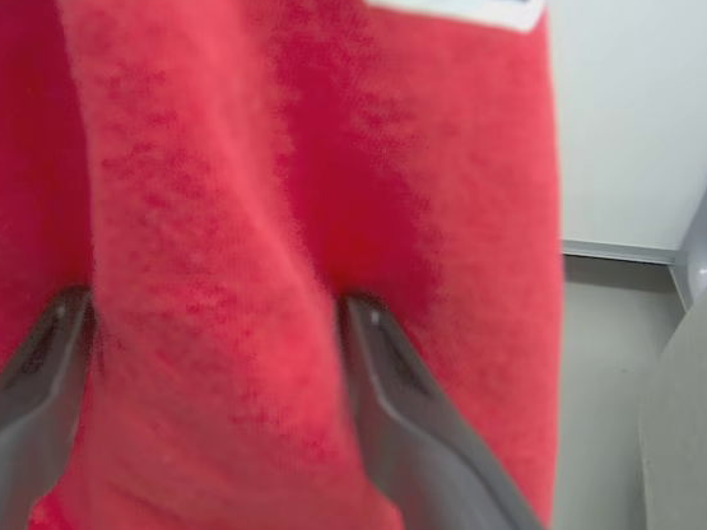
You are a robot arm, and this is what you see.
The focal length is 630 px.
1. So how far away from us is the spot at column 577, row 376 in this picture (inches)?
28.0 inches.
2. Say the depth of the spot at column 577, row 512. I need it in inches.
23.3 inches.
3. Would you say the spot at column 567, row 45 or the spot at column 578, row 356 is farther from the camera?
The spot at column 578, row 356.
